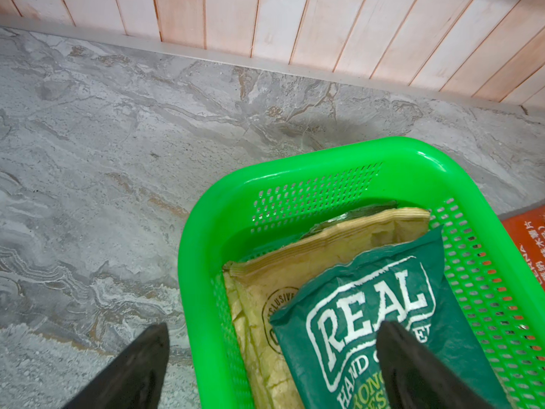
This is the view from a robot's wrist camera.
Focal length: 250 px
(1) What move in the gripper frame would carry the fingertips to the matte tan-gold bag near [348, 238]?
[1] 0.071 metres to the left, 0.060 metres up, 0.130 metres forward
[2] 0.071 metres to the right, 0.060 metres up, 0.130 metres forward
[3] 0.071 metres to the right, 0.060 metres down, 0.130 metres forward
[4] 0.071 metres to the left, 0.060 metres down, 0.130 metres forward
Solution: [3]
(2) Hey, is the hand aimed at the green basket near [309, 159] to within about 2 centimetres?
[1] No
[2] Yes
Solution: [1]
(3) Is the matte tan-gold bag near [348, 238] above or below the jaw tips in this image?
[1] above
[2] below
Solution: [1]
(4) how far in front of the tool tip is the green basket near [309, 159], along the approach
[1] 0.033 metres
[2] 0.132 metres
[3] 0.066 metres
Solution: [2]
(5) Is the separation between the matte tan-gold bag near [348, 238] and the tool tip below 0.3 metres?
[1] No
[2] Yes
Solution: [2]
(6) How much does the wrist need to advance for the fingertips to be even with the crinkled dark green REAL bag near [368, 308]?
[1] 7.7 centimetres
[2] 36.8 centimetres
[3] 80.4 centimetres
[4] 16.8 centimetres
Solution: [1]
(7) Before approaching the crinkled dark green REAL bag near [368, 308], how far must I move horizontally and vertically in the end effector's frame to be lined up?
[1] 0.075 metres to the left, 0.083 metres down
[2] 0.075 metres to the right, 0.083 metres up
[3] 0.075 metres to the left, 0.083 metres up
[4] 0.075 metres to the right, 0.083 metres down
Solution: [4]
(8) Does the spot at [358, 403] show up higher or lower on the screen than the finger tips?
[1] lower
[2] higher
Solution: [1]
